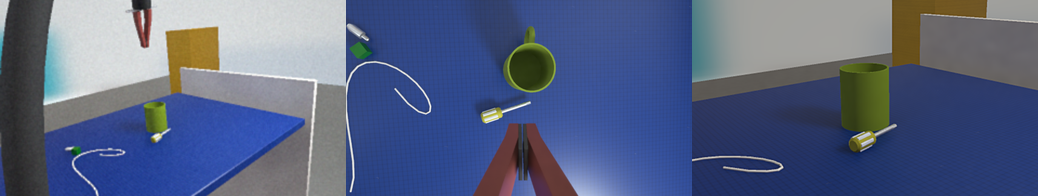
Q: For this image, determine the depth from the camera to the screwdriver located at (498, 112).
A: About 46.4 centimetres
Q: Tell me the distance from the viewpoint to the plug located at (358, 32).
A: About 42.5 centimetres
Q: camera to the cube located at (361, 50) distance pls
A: About 42.2 centimetres
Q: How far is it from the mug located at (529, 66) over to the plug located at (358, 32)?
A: About 32.9 centimetres
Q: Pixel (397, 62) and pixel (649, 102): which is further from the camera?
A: Pixel (649, 102)
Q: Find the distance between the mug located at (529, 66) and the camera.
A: About 48.5 centimetres
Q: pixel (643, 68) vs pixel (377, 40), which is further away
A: Pixel (643, 68)
